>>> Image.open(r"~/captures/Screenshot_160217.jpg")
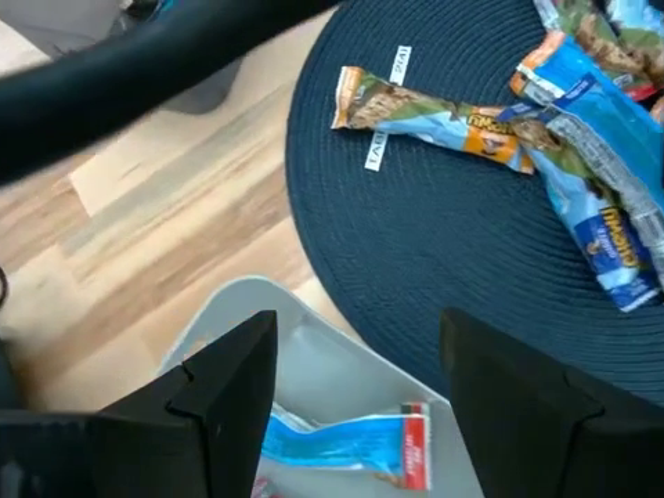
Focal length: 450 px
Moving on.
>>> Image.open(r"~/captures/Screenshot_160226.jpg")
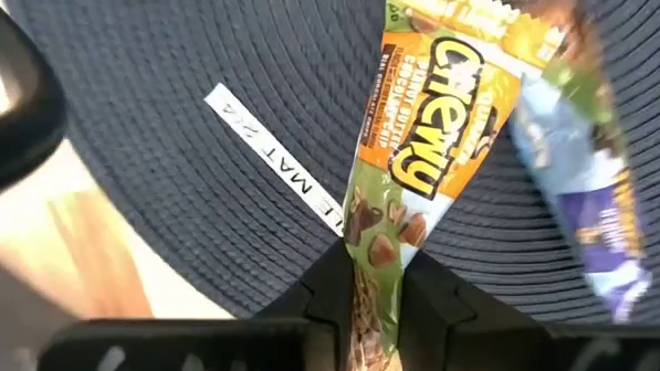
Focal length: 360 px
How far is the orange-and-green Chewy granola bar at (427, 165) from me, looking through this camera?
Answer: 7.8 centimeters or so.
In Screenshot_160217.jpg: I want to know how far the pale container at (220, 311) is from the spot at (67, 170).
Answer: About 21.1 centimeters apart.
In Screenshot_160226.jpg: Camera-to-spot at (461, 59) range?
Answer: Close to 7.8 centimeters.
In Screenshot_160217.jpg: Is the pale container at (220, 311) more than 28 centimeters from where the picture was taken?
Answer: Nope
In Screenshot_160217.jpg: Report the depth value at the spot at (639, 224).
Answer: About 23.7 centimeters.
